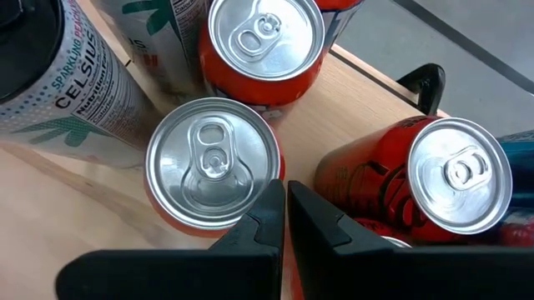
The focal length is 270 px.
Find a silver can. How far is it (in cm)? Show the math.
Position in the image: (214, 161)
Edge pixels: (159, 212), (255, 113)
Span in the image = sqrt((255 - 159)**2 + (212 - 113)**2) = 138 px
True span ~ 5.6 cm
Depth = focal length * true span / span in the image = 270 * 5.6 / 138 = 11.0 cm
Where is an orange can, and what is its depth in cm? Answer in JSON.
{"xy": [262, 36], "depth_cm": 12.3}
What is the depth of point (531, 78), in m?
1.388
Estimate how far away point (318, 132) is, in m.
0.246
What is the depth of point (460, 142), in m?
0.126
